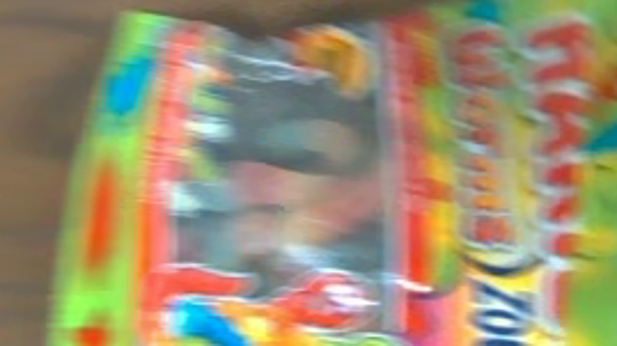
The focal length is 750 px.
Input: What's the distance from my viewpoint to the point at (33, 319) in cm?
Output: 23.3
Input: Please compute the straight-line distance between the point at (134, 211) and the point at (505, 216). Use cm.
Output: 10.7
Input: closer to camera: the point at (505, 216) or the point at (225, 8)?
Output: point at (505, 216)
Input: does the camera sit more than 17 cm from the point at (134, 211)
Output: yes
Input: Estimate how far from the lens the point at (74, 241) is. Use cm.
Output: 22.9
